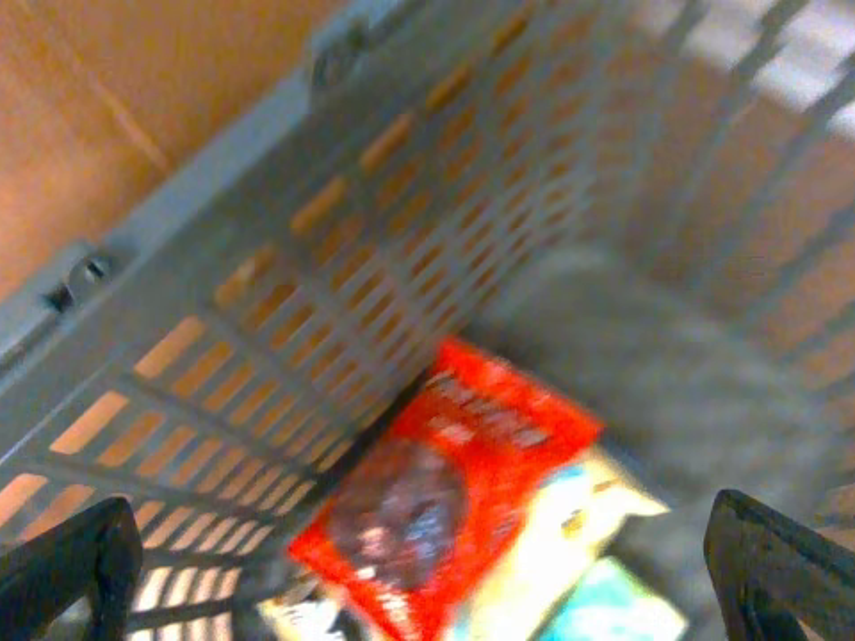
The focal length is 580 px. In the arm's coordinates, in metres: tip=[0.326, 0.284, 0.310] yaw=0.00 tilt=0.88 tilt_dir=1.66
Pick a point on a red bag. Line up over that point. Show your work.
Red bag: pixel (419, 522)
Spot straight below the gripper: (471, 563)
Offset right in the image ≈ -0.028 m
Offset up in the image ≈ 0.020 m
Image right, in the arm's axes = (cos(yaw), sin(yaw)) = (cos(0.00), sin(0.00)) = (1.000, 0.000)
Image up, in the arm's axes = (-sin(yaw), cos(yaw)) = (0.000, 1.000)
Move = offset right × image right + offset up × image up = -0.028 × (1.000, 0.000) + 0.020 × (0.000, 1.000) = (-0.028, 0.020) m
New position = tip + move = (0.326, 0.284) + (-0.028, 0.020) = (0.298, 0.304) m
Length of the move = √((-0.028)² + 0.020²) = 0.034 m
Lined up to begin with (within 0.02 m)? 0.034 ≥ 0.02, so no
